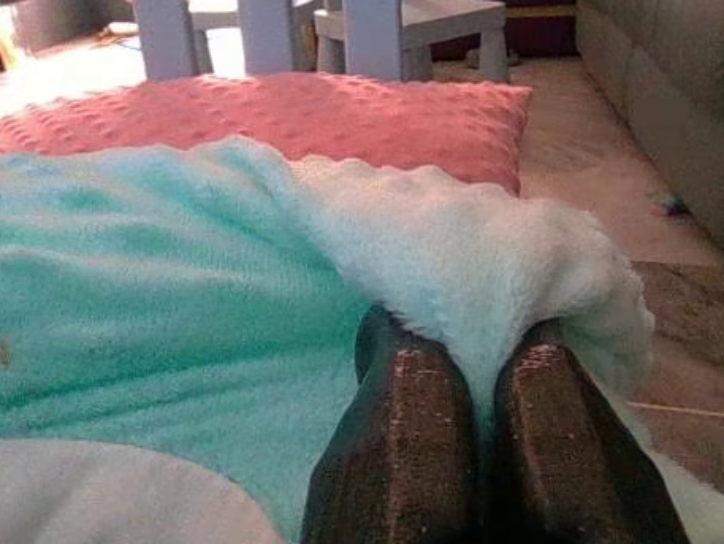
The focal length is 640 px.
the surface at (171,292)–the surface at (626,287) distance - 8 cm
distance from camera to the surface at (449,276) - 8 cm
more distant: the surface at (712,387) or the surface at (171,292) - The surface at (712,387)
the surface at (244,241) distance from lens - 12 cm
